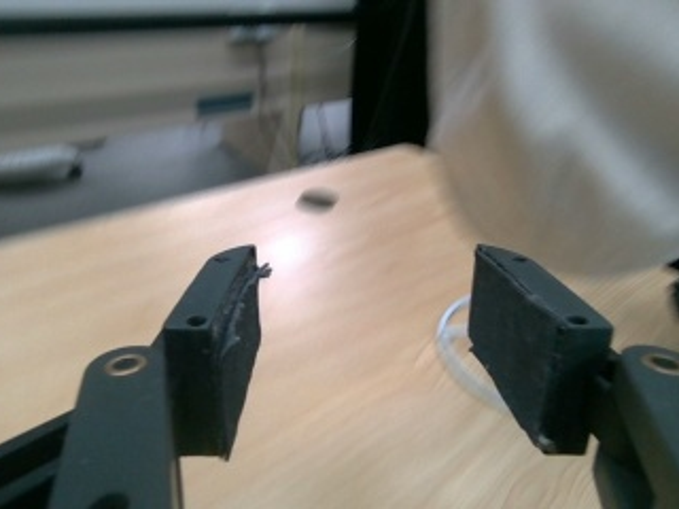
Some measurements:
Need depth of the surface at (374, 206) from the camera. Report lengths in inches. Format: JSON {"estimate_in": 23.1}
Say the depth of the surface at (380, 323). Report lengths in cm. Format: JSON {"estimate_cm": 41.0}
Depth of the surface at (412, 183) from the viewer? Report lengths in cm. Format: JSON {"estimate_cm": 65.5}
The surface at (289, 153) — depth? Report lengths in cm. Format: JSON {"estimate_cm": 174.6}
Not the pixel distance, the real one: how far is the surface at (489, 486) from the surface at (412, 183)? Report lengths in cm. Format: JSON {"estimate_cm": 43.6}
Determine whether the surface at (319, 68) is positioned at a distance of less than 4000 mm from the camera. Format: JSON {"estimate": true}
